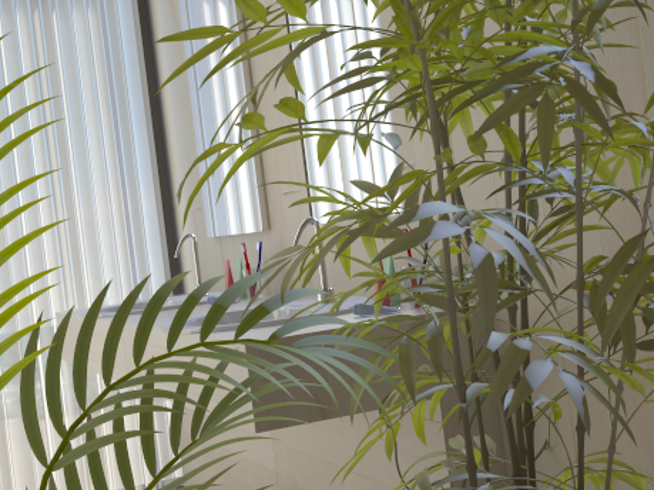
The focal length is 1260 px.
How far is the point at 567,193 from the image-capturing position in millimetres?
1371

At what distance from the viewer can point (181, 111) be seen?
4.78m

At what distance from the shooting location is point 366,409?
8.37 ft

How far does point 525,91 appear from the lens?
1.13 meters

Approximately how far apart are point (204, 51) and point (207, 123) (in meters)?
3.11

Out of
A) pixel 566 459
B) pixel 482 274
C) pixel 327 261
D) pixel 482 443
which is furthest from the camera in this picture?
pixel 327 261

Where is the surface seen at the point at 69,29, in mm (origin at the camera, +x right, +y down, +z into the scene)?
(-979, -823, 4829)

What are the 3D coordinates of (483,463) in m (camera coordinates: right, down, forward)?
(0.19, 0.26, 1.51)

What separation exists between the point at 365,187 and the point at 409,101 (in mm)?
222

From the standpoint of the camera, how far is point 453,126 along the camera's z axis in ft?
6.03

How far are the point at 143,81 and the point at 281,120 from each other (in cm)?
135

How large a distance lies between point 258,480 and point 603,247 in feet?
6.53

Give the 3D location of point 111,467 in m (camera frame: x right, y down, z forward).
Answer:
(-0.82, 0.85, 4.90)

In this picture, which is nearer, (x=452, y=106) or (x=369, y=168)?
(x=452, y=106)

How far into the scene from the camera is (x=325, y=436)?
10.8 ft

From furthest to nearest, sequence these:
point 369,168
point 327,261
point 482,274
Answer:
1. point 327,261
2. point 369,168
3. point 482,274

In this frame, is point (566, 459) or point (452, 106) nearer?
point (452, 106)

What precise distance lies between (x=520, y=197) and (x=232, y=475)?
9.51 feet

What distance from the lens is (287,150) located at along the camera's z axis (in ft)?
12.2

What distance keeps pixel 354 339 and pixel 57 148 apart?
369 cm

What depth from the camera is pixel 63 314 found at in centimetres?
455

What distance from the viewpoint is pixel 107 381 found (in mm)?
1241

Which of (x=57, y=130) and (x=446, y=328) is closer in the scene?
(x=446, y=328)
